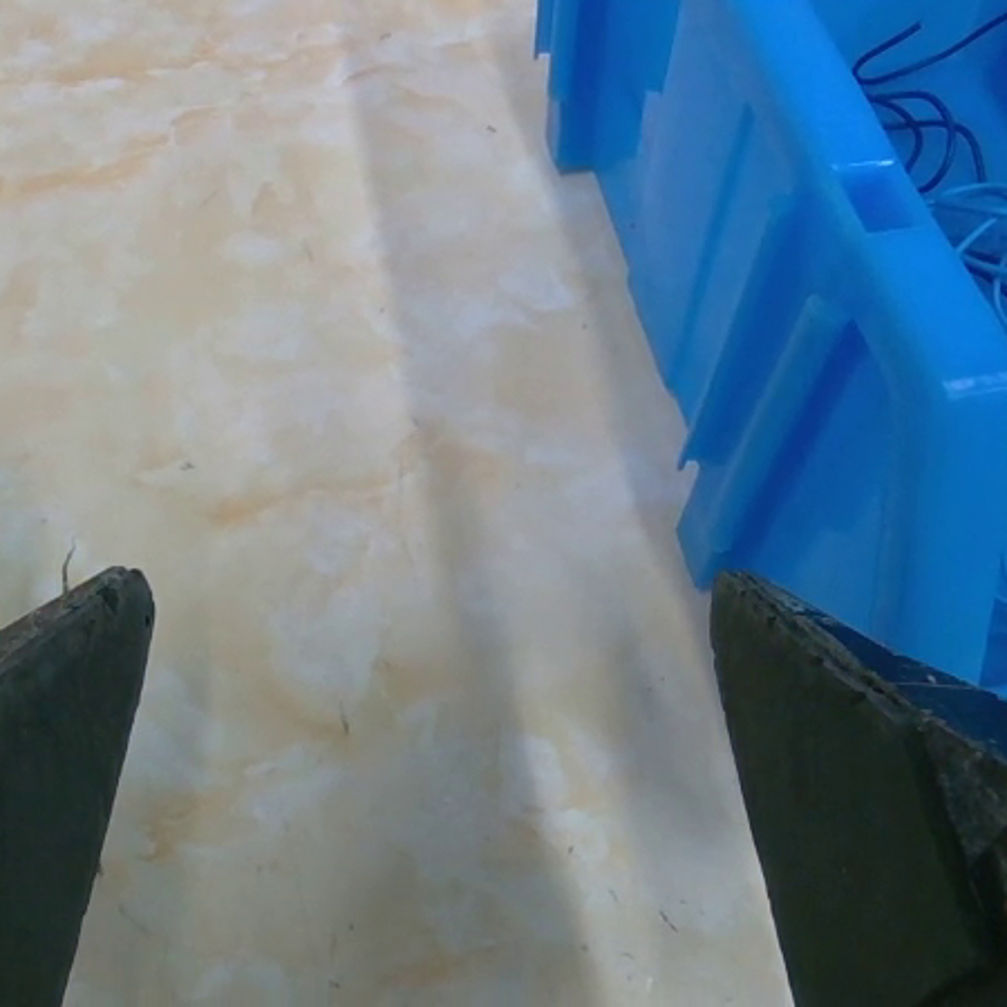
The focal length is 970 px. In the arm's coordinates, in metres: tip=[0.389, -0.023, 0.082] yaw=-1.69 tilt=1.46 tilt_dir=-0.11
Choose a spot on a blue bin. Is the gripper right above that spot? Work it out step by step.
Blue bin: at (846, 374)
Where the gripper would land: (444, 734)
Offset right in the image ≈ 0.061 m
Offset up in the image ≈ 0.020 m
Image right, in the arm's axes = (cos(yaw), sin(yaw)) = (cos(-1.69), sin(-1.69)) = (-0.119, -0.993)
Image up, in the arm's axes = (-sin(yaw), cos(yaw)) = (0.993, -0.119)
Move = offset right × image right + offset up × image up = 0.061 × (-0.119, -0.993) + 0.020 × (0.993, -0.119) = (0.013, -0.063) m
New position = tip + move = (0.389, -0.023) + (0.013, -0.063) = (0.402, -0.086) m
Length of the move = √(0.013² + (-0.063)²) = 0.064 m
Lined up (within 0.02 m)? 0.064 ≥ 0.02, so no
